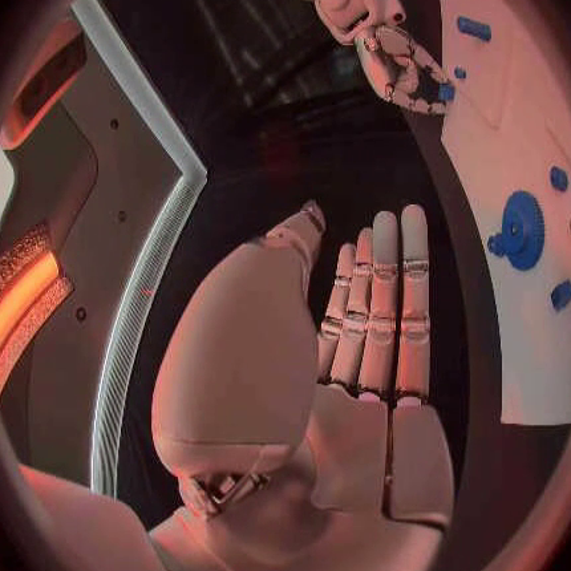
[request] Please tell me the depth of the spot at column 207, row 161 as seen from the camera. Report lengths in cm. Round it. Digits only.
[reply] 146
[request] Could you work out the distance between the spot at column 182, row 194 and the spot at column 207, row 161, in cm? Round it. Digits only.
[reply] 40
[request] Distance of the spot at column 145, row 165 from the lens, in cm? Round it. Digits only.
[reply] 97
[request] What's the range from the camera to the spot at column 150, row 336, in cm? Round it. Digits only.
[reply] 104
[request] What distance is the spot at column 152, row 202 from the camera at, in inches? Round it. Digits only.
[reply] 42
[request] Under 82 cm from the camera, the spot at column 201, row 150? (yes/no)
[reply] No.
